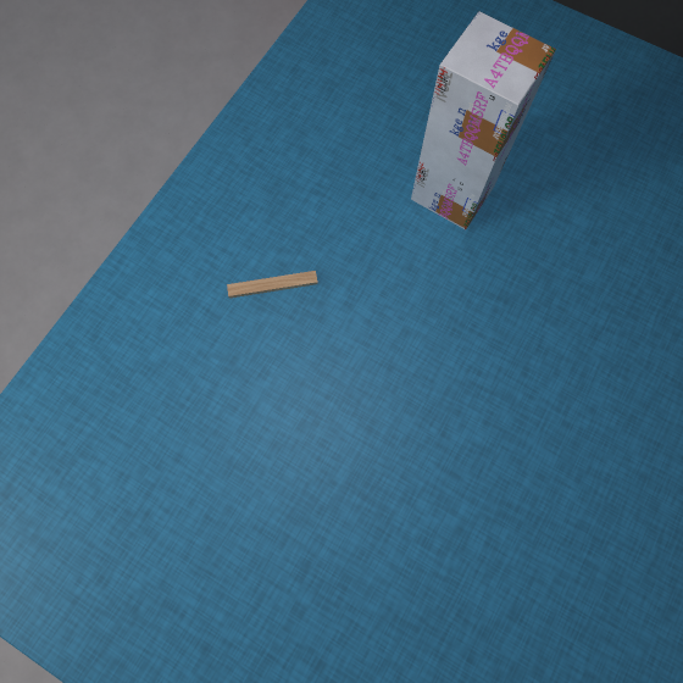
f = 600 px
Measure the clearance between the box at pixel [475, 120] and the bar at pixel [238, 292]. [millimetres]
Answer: 146 millimetres
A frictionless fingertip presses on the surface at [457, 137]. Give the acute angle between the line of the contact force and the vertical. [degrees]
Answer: 90 deg
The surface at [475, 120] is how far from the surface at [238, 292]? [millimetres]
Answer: 304 millimetres
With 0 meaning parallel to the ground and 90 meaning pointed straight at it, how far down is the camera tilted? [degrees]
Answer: 73 deg
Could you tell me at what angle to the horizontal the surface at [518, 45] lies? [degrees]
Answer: 0 deg
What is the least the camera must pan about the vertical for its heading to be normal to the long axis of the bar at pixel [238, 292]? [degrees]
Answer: 10 deg
